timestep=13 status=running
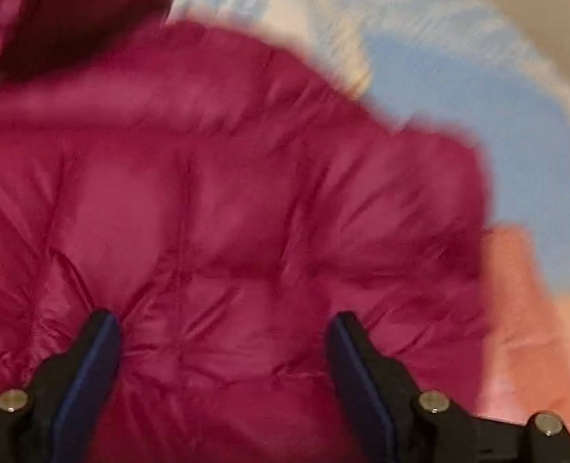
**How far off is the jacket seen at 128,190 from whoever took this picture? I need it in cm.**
13 centimeters

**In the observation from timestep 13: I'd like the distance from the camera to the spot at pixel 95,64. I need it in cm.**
17 centimeters

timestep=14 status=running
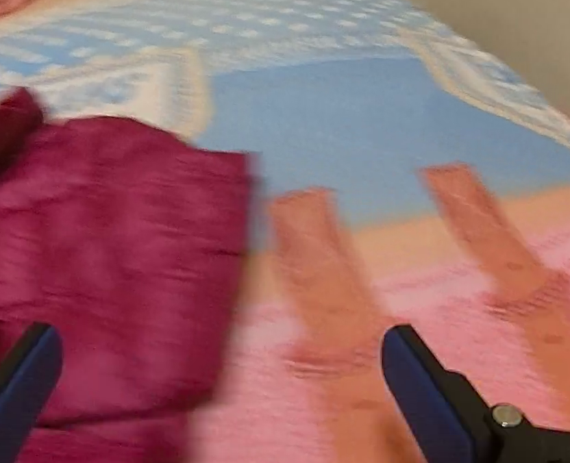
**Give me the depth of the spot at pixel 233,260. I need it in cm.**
23 centimeters

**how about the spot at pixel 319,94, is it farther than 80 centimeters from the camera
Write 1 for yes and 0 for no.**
0

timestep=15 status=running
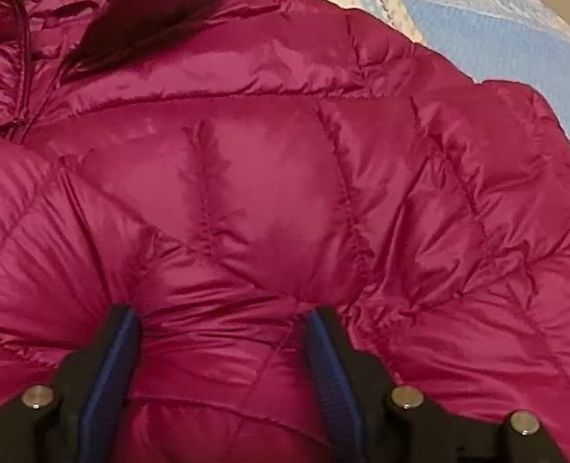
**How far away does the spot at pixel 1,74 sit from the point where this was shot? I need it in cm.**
16 centimeters

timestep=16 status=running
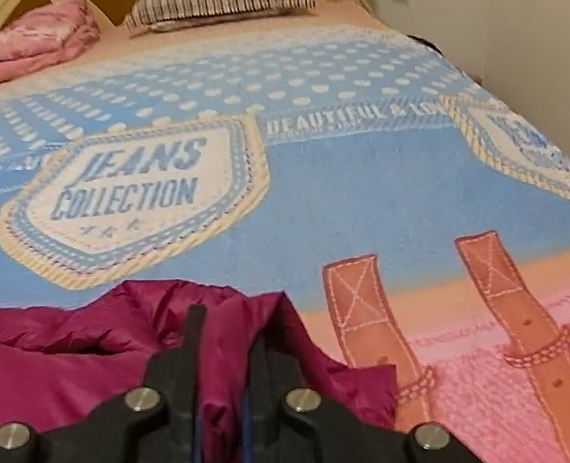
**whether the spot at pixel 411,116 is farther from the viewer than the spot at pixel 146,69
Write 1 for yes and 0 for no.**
0

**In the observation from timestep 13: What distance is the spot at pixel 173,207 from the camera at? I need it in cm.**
13 centimeters

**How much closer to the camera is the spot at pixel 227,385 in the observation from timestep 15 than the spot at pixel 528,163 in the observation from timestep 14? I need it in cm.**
21 centimeters

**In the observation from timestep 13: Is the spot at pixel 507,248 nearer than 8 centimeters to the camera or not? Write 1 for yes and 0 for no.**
0

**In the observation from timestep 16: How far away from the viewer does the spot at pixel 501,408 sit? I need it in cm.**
22 centimeters

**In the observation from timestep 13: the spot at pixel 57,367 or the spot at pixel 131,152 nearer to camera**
The spot at pixel 57,367

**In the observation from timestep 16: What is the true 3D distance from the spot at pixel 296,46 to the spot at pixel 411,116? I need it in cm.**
46 centimeters

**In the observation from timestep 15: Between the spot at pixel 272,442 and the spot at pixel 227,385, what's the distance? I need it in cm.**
2 centimeters

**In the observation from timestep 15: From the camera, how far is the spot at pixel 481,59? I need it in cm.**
27 centimeters

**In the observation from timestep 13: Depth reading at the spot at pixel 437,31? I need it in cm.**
39 centimeters

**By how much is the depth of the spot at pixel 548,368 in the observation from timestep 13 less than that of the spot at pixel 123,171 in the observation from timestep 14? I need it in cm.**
12 centimeters

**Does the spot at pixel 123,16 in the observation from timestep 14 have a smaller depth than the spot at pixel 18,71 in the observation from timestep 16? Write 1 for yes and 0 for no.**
1

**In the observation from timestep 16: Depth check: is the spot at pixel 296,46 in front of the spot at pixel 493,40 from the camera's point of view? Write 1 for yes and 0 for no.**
1

